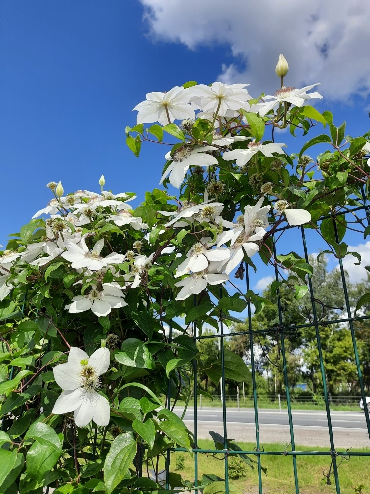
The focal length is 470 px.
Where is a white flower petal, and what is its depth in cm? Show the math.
Pixel: (101, 411)
Endpoints: (101, 425), (102, 396)
Size in the image = √((102 - 101)² + (425 - 396)²) = 29 px
True size ≈ 4.7 cm
Depth = focal length · true size / size in the image = 470 · 4.7 / 29 = 76.2 cm
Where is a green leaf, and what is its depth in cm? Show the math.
Pixel: (230, 368)
Endpoints: (203, 369), (248, 369)
Size in the image = 248 - 203 = 45 px
True size ≈ 8.9 cm
Depth = focal length · true size / size in the image = 470 · 8.9 / 45 = 93.0 cm
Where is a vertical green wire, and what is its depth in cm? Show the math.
Pixel: (168, 408)
Endpoints: (167, 488), (170, 320)
Size in the image = √((170 - 167)² + (488 - 320)²) = 168 px
True size ≈ 31.9 cm
Depth = focal length · true size / size in the image = 470 · 31.9 / 168 = 89.2 cm
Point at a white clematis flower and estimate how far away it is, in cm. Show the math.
Pixel: (82, 387)
Endpoints: (79, 348), (84, 426)
Size in the image = √((84 - 79)² + (426 - 348)²) = 78 px
True size ≈ 12.9 cm
Depth = focal length · true size / size in the image = 470 · 12.9 / 78 = 77.7 cm
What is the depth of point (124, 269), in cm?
90.6
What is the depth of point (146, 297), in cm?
97.3
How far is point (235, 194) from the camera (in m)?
0.954
